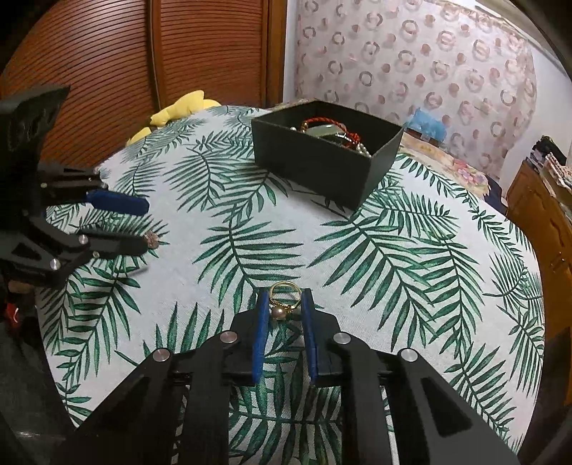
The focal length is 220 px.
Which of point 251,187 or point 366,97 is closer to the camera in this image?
point 251,187

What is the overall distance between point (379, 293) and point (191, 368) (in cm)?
12.6

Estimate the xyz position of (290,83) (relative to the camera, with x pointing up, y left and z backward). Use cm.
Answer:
(168.5, -6.4, -192.6)

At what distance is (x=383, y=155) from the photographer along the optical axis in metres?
0.176

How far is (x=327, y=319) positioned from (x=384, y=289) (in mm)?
70

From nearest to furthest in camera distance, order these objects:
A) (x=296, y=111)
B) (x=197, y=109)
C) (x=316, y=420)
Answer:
(x=316, y=420), (x=296, y=111), (x=197, y=109)

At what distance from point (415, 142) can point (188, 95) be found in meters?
1.197

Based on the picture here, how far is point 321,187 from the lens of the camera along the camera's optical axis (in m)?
0.200

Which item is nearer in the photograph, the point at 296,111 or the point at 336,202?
the point at 336,202

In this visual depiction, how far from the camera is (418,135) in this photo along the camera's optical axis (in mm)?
1415

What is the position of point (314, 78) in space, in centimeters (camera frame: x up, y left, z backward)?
(162.5, -29.9, -175.0)

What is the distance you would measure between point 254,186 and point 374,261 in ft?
0.440

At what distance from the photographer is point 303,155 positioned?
187mm

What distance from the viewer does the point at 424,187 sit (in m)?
0.227

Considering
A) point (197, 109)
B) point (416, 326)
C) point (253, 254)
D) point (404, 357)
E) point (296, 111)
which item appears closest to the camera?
point (404, 357)

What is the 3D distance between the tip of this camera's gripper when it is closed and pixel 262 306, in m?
0.029

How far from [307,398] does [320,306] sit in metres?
0.060

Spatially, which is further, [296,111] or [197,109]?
[197,109]

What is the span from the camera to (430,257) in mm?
161

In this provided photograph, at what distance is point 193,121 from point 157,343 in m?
0.402

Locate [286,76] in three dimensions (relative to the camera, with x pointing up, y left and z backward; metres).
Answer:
(1.764, -0.018, -1.880)

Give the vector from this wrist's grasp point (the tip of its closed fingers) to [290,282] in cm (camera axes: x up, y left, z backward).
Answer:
(0.9, -0.3, -1.7)

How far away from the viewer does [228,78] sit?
92.1 cm

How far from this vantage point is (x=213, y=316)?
0.130 m

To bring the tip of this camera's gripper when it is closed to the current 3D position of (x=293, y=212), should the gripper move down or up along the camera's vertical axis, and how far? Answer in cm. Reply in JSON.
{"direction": "up", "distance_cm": 6.1}

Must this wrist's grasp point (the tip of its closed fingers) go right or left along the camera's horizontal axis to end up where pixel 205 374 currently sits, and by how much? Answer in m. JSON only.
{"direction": "left", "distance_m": 0.027}

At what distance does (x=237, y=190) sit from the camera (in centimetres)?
21.0
